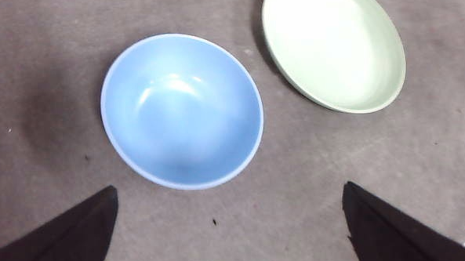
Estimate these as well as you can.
**gap between jaw tips and the bowl at x=182, y=111? A rough figure will do. Say it as you would aloud.**
Twenty-two centimetres

**If the hand keeps moving straight where it points, how far until the fingertips are level with the plate at x=332, y=39? A rough figure will do. Say it as you would aloud.**
Thirty-five centimetres

**Which way should the end effector shift to line up with the plate at x=332, y=39, left or right?**
Right

